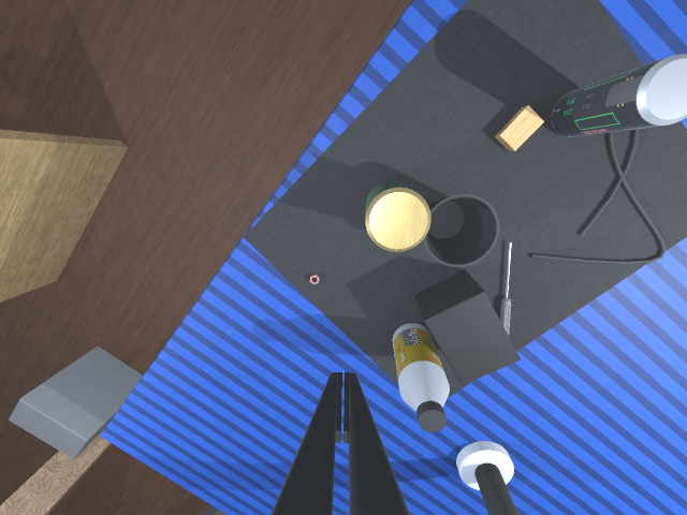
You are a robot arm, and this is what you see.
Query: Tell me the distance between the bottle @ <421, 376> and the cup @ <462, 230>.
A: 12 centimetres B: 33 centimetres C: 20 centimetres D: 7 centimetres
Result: C
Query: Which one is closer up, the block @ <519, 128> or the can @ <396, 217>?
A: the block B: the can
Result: B
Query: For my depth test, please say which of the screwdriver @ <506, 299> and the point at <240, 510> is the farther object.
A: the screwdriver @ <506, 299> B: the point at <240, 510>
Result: B
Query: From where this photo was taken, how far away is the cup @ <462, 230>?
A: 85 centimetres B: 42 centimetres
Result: B
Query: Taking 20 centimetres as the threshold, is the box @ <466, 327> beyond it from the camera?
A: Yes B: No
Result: A
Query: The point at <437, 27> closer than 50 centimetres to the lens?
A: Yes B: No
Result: A
